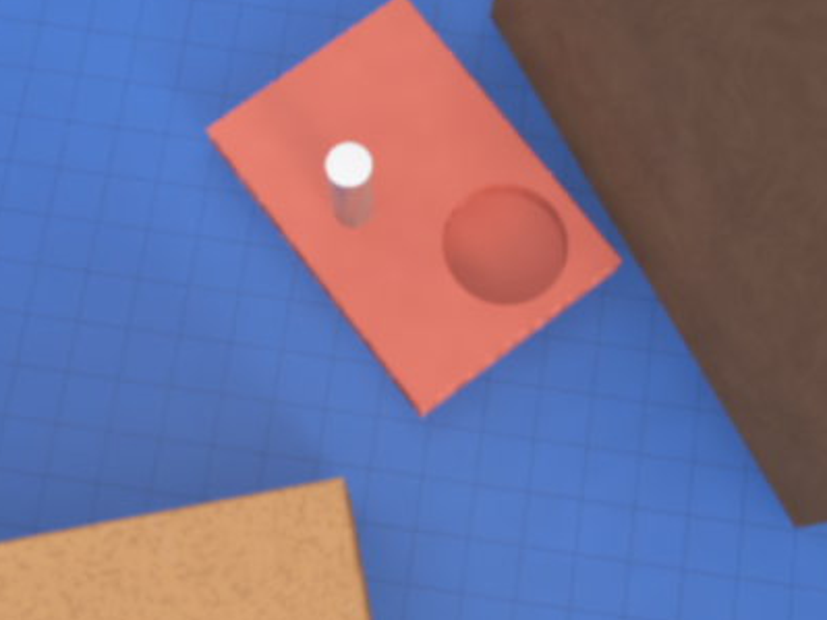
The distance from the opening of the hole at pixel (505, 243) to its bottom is 0.9 centimeters.
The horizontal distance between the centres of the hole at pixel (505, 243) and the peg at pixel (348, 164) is 4.2 centimeters.
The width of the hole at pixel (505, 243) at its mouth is 3.4 centimeters.
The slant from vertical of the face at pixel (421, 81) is 90 degrees.
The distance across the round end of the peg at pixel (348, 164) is 1.1 centimeters.
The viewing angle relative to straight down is 12 degrees.
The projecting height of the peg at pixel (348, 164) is 3.7 centimeters.
